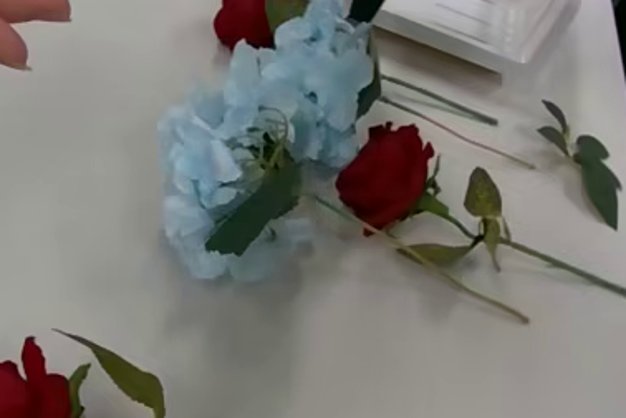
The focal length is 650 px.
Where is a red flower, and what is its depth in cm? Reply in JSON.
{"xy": [390, 176], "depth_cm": 50.2}
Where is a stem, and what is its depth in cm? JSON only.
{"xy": [469, 140], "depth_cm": 65.3}
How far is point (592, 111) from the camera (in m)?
0.748
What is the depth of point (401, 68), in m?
0.706
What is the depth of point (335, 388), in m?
0.440
